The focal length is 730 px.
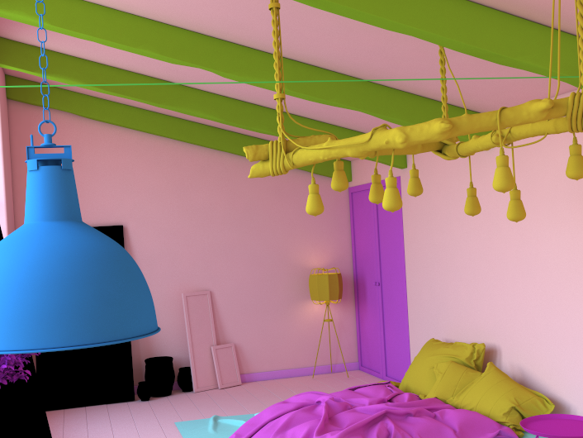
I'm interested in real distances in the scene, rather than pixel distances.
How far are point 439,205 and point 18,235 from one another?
21.3 feet

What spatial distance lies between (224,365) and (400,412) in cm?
413

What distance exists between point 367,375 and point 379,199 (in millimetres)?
5977

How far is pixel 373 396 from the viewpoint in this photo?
696 cm

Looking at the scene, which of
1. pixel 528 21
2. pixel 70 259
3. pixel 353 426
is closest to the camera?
pixel 70 259

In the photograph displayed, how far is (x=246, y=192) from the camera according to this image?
9944mm

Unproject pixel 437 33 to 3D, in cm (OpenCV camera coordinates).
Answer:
(87, -111, 447)

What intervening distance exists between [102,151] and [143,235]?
1192mm

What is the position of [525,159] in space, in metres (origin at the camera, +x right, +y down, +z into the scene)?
(2.02, -0.51, 6.40)

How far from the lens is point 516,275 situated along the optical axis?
6.59 metres

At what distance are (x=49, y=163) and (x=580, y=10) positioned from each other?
2686 millimetres

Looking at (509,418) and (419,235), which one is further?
(419,235)

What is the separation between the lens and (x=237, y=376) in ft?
31.6

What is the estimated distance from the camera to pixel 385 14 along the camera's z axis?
4374 millimetres

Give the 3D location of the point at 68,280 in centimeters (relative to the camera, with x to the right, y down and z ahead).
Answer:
(-53, 15, 172)

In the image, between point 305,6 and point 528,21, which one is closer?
point 528,21

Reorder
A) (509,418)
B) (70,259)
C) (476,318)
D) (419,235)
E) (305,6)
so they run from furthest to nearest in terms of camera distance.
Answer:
(419,235), (476,318), (509,418), (305,6), (70,259)

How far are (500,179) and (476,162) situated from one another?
3.80 meters

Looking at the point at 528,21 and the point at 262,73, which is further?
the point at 262,73

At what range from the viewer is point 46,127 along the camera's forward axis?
922 cm

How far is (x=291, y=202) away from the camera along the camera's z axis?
33.2 ft

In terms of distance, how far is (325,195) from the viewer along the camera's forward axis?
1027cm

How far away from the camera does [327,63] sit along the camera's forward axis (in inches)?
245
